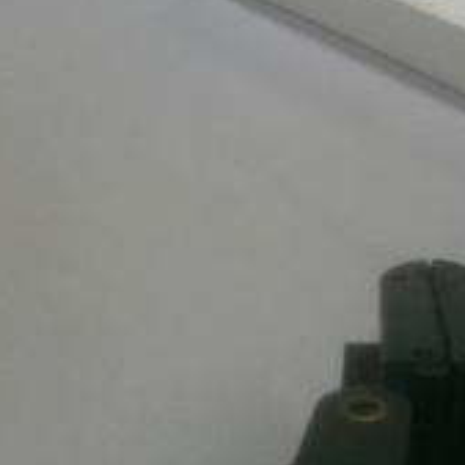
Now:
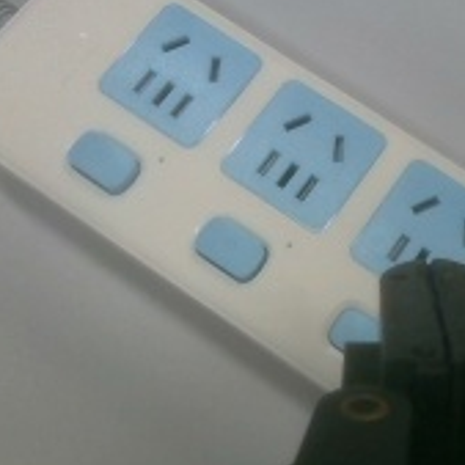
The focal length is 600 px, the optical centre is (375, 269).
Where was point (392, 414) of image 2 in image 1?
on the gripper
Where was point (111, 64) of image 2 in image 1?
out of view
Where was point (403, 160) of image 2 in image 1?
out of view
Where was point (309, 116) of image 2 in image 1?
out of view
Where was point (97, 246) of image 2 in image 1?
[296, 23]
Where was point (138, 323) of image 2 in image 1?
[330, 64]
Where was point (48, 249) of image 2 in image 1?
[260, 24]
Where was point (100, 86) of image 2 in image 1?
out of view
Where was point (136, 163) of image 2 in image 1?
out of view
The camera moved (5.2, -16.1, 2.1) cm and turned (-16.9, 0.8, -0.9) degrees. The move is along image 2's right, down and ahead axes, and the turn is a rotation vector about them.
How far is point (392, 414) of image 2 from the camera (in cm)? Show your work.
In image 1: it moves with the camera, so can't triangulate
Depth by eye ≈ 7.1 cm
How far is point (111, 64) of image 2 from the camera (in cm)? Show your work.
In image 1: out of view, so can't triangulate
Depth by eye ≈ 16.6 cm
